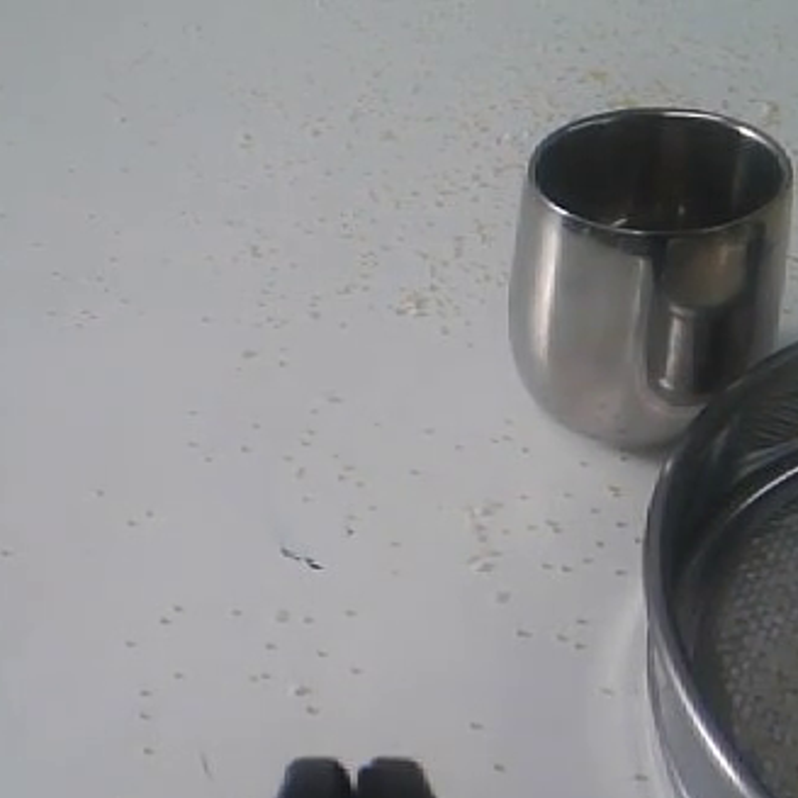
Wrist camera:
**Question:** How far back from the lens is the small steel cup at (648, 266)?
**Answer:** approx. 29.3 centimeters

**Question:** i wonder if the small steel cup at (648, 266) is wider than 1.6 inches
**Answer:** yes

